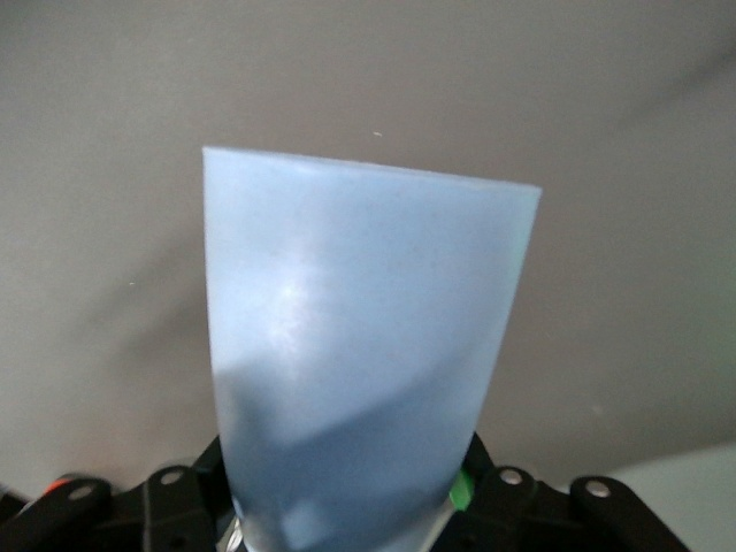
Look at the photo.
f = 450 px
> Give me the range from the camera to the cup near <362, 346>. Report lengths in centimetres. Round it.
8 cm.
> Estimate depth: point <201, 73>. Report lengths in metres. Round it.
0.46 m.
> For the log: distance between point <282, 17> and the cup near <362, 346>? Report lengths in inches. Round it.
17 in.
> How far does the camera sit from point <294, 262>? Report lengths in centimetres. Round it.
8 cm.
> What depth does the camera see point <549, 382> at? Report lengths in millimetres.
648 mm.
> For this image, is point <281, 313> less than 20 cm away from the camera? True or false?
True.
